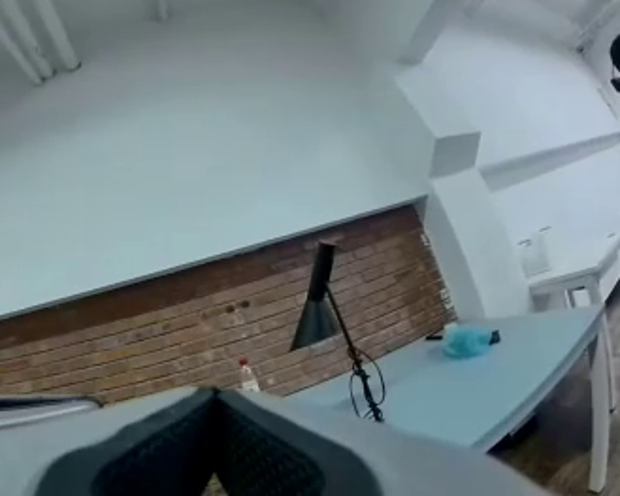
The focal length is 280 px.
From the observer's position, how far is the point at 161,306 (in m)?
1.101

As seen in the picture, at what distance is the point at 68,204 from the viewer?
938mm

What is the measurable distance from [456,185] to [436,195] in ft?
0.569

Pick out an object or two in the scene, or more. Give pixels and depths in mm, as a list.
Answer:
- lamp (328, 308): 753 mm

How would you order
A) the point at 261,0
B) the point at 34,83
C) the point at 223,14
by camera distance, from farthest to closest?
the point at 261,0 → the point at 223,14 → the point at 34,83

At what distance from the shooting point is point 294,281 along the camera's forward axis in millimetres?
1346

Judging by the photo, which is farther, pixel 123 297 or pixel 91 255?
pixel 123 297

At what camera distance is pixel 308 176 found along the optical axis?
4.480 feet

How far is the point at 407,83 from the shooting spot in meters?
1.490

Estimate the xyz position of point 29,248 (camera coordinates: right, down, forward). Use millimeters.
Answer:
(-1181, -2, 827)

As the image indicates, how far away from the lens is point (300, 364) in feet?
4.127

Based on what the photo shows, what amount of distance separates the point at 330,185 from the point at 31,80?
179.7 centimetres

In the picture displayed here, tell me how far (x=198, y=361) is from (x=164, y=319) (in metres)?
0.236

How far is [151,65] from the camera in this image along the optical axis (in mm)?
1265

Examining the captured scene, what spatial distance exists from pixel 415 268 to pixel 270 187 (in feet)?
2.932

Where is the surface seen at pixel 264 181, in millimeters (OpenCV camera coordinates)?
(-196, -302, 1281)

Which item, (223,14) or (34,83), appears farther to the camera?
(223,14)

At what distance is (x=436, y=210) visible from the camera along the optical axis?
62.25 inches
